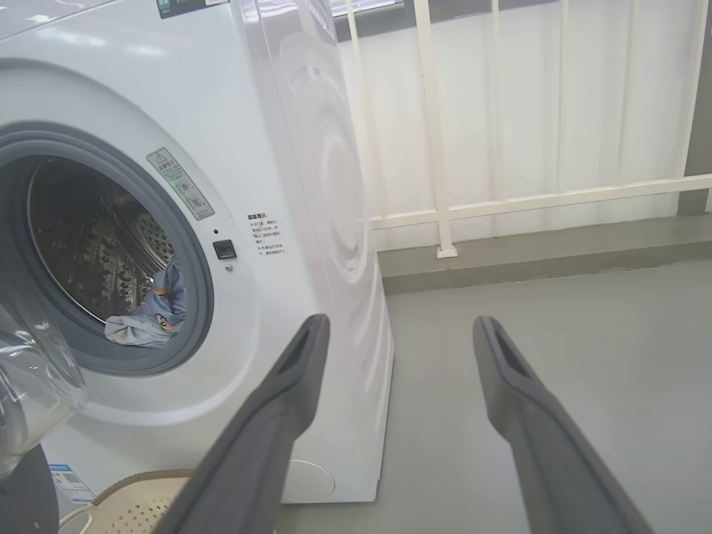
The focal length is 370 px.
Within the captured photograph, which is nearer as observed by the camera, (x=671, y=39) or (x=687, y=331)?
(x=687, y=331)

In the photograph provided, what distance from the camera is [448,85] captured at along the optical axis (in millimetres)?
1241

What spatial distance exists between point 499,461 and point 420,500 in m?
0.15

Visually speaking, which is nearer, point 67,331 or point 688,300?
point 67,331

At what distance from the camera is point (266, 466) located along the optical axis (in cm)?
6.5

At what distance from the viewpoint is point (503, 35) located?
3.786 feet

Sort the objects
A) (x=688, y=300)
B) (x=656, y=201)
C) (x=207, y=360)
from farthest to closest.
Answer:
(x=656, y=201)
(x=688, y=300)
(x=207, y=360)

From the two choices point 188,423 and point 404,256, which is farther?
point 404,256

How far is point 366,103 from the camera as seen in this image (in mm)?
1310

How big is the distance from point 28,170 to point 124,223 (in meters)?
0.35

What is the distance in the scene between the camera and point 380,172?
4.567ft

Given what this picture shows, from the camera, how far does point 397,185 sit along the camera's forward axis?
1.40 meters

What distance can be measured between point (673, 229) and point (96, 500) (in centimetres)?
165.7

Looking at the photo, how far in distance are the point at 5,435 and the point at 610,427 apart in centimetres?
86.9

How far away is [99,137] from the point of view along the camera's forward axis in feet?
1.34

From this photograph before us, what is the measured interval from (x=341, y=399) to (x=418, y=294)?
801 millimetres

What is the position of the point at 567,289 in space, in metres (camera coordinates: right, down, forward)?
(0.645, 0.068, 1.064)

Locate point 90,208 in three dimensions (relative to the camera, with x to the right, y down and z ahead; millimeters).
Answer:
(-527, -115, 771)

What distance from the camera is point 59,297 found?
1.924ft

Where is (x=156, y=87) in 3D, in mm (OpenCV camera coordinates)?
(-183, -164, 359)

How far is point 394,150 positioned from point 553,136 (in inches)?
21.66

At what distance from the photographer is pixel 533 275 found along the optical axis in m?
1.16

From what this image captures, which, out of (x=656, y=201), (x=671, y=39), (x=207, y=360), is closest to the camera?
(x=207, y=360)
